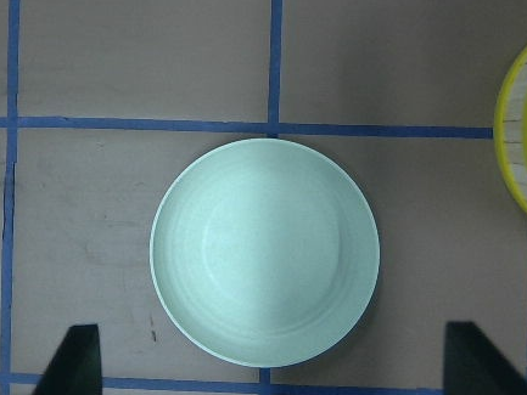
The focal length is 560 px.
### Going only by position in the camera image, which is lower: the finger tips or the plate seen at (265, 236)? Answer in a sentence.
The finger tips are lower in the camera image.

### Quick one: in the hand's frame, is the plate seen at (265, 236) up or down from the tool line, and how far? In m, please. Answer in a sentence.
For the arm to point straight at the plate seen at (265, 236), its up/down shift in the gripper frame is 0.073 m down.

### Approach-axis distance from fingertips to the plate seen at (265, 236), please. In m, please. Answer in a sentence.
Ignoring sideways offset, the plate seen at (265, 236) is ahead of the fingertips along the gripper's axis by 0.349 m.

